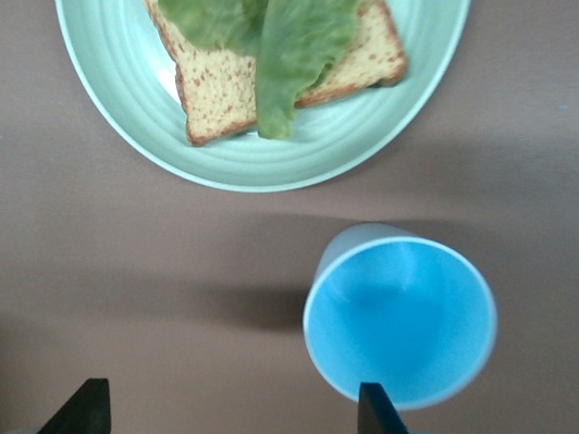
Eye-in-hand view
Prompt: Is the bread slice less than 0.28 m from the gripper's fingertips? Return a boolean.
Response: True

Prompt: In the wrist camera image, what side-to-side and up-down translation aligns the tool tip with the plate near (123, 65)?
Response: Left by 0.065 m / up by 0.153 m

Prompt: What's the gripper-frame vertical offset between the gripper's line and the cup?
Response: Up by 0.015 m

Prompt: In the direction the gripper is pointing, how far off is the cup?
Response: About 0.079 m

Prompt: Lateral offset, tool tip to the cup?
Response: Right by 0.091 m

